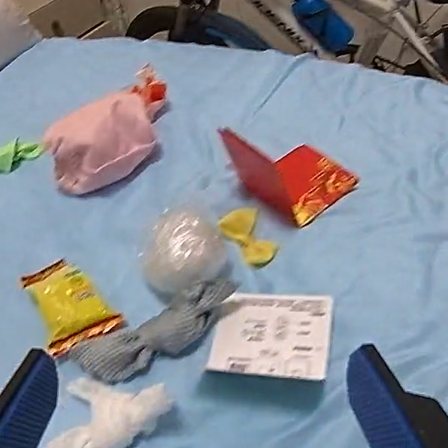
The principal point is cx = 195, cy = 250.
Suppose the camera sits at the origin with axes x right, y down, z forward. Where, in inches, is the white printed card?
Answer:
2.1, 3.1, 13.5
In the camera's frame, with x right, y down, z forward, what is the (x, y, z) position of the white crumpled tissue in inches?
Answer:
-2.8, 5.4, 11.3
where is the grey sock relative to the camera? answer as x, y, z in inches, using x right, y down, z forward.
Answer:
-1.3, 3.0, 13.3
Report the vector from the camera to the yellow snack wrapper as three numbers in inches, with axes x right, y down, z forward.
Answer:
-4.3, 2.4, 14.5
